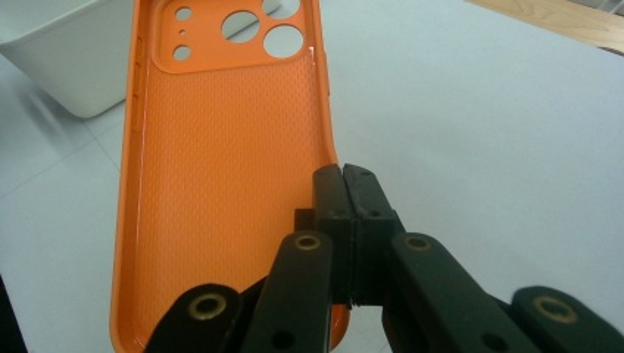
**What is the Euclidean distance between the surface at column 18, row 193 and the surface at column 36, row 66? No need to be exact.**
11 centimeters

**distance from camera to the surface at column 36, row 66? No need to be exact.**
26 centimeters

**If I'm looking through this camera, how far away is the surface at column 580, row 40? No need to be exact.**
33 centimeters

